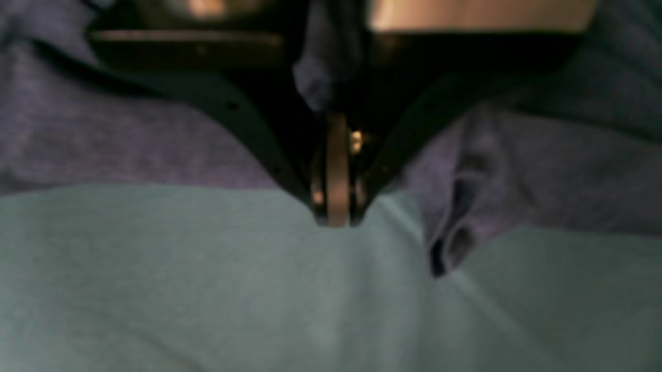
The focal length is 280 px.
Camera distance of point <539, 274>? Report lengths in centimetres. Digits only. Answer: 18.7
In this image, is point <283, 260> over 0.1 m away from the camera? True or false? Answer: true
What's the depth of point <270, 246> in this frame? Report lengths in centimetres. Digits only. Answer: 14.0
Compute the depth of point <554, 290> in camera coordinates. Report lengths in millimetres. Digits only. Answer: 191
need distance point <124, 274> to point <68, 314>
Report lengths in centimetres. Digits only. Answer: 2.8
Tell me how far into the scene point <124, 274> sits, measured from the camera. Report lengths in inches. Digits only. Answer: 4.9
